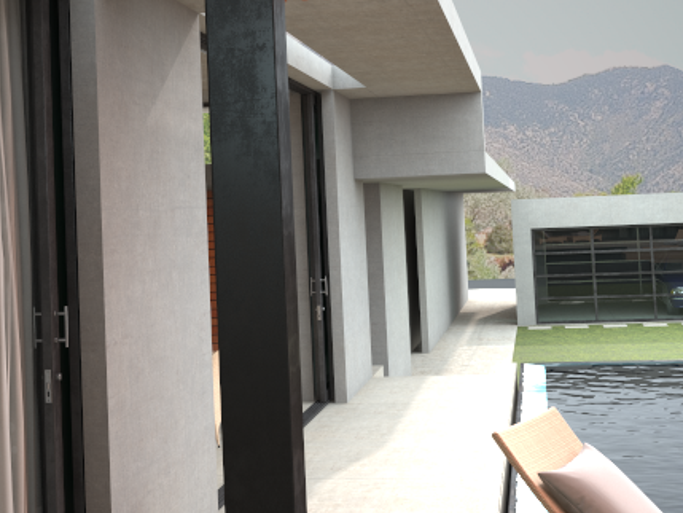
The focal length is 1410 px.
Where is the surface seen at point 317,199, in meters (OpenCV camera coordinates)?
(-0.25, -0.60, 14.76)

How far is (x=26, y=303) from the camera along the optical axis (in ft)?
21.7

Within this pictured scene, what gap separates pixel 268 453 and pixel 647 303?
2977cm

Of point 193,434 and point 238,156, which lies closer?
point 238,156

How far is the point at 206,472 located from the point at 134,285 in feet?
6.01

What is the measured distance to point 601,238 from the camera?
103 ft

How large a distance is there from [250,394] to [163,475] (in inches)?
208

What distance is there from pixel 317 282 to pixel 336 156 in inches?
52.7

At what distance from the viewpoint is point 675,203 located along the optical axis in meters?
31.1

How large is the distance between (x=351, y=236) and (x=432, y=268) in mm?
12106

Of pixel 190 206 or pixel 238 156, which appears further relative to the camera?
pixel 190 206

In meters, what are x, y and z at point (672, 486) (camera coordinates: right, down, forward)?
(2.28, 1.57, 10.11)

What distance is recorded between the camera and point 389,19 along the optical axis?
31.3 feet

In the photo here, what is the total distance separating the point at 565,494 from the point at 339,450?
6698 millimetres

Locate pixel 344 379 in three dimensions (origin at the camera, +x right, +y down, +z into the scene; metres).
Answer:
(0.02, 1.27, 14.86)

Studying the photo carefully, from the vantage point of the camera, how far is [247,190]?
96.6 inches

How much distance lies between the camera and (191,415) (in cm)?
827

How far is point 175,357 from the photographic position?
7.95 m

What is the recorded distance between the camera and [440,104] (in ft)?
52.6

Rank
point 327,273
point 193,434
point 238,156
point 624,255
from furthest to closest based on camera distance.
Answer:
point 624,255, point 327,273, point 193,434, point 238,156

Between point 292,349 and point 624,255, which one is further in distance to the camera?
point 624,255

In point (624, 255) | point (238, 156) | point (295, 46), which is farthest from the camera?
point (624, 255)

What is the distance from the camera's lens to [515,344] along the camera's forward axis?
2723 cm
